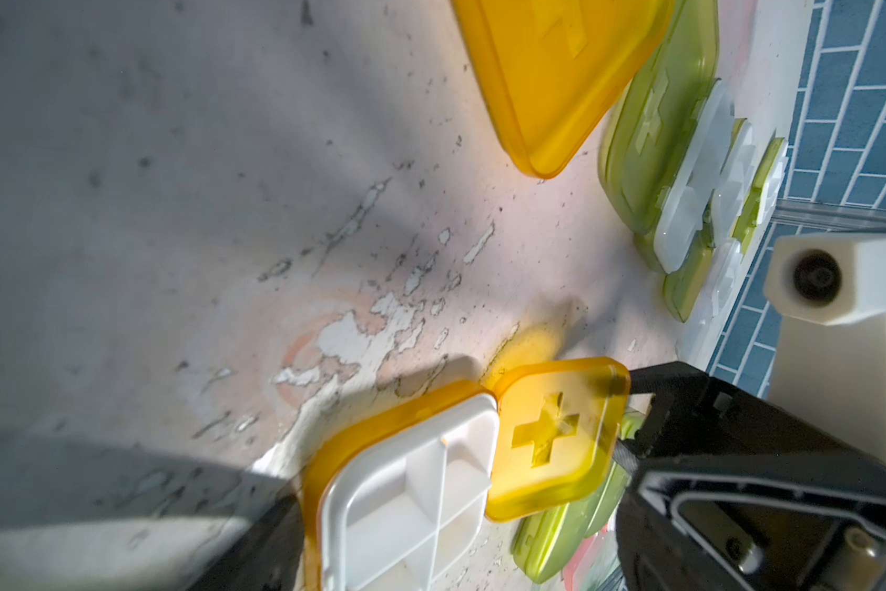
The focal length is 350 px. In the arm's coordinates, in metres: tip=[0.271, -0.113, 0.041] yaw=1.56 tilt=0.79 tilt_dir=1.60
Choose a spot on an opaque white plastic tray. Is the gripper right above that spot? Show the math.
Opaque white plastic tray: at (402, 515)
Spot straight below the gripper: (427, 467)
Offset right in the picture ≈ -0.007 m
Offset up in the picture ≈ -0.017 m
Picture right, in the arm's axes = (cos(yaw), sin(yaw)) = (cos(1.56), sin(1.56)) = (0.011, 1.000)
Picture up, in the arm's axes = (-sin(yaw), cos(yaw)) = (-1.000, 0.011)
Move = offset right * picture right + offset up * picture up = -0.007 * (0.011, 1.000) + (-0.017) * (-1.000, 0.011) = (0.017, -0.007) m
Goal = tip + move = (0.271, -0.113) + (0.017, -0.007) = (0.288, -0.120) m
Distance to move = sqrt(0.017^2 + (-0.007)^2) = 0.018 m
Lined up (within 0.02 m)? 0.018 < 0.02, so yes
